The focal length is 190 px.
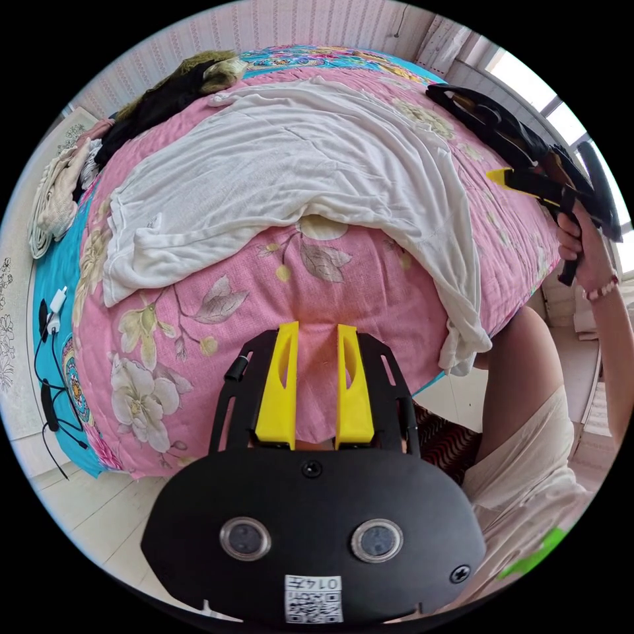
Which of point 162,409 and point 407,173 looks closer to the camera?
point 162,409

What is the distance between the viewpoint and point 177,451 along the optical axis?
146 mm

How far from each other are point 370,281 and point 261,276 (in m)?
0.104

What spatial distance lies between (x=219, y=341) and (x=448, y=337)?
24.5 cm

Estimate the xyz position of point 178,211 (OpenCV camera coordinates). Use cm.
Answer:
(-15.9, -12.6, 15.1)

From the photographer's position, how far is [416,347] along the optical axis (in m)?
0.181

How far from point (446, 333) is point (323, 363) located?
149mm

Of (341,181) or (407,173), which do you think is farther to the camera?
(407,173)

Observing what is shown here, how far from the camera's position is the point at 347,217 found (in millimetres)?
167

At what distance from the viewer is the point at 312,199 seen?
15.6 cm

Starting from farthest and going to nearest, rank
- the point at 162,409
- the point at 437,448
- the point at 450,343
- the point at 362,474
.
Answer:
the point at 437,448, the point at 450,343, the point at 162,409, the point at 362,474

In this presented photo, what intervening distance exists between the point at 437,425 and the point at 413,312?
1.227 ft

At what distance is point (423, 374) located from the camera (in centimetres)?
18.6

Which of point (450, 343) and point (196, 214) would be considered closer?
point (196, 214)

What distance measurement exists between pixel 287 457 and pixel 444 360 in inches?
8.19

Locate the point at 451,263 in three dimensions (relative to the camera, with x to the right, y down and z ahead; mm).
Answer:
(157, -71, 181)

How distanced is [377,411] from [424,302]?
0.156 metres

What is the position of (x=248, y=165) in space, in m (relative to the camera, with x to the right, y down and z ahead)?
(-0.083, -0.185, 0.162)

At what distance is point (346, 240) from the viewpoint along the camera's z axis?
0.172m

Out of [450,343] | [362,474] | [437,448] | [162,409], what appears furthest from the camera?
[437,448]

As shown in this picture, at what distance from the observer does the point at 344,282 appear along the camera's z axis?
17.0cm

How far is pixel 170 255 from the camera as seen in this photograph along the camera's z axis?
0.461ft

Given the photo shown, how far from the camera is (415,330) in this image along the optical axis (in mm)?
180
